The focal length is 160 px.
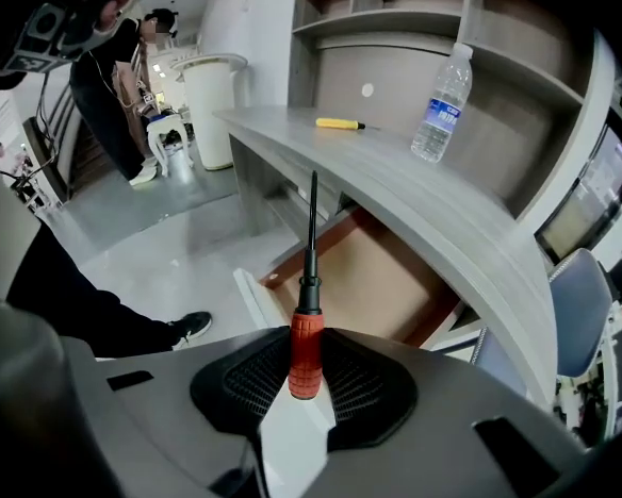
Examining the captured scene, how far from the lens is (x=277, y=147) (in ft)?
0.63

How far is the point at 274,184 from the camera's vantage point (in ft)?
2.58

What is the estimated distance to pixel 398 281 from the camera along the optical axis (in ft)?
0.68

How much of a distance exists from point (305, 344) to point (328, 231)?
0.15m

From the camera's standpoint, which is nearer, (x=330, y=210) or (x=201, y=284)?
(x=330, y=210)

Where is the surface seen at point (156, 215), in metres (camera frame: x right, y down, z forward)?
(-0.855, -0.186, 0.665)

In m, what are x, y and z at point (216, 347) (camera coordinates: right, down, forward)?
(-0.047, 0.049, 0.066)

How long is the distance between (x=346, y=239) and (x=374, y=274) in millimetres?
67

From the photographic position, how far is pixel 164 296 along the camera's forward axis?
66.6cm

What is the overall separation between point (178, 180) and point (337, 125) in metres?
1.16

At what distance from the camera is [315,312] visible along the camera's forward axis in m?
0.10

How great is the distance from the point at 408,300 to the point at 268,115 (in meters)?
0.52

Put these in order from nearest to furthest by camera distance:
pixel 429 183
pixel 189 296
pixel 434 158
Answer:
pixel 429 183
pixel 434 158
pixel 189 296

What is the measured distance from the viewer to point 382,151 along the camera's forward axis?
0.21 meters

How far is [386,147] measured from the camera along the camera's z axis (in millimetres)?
237

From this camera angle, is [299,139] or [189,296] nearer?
[299,139]

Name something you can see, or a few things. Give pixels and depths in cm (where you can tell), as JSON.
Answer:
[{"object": "open drawer", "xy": [375, 277], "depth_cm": 21.9}, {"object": "yellow screwdriver", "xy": [341, 125], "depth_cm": 28.3}, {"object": "water bottle", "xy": [440, 104]}]

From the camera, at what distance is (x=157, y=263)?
755 mm
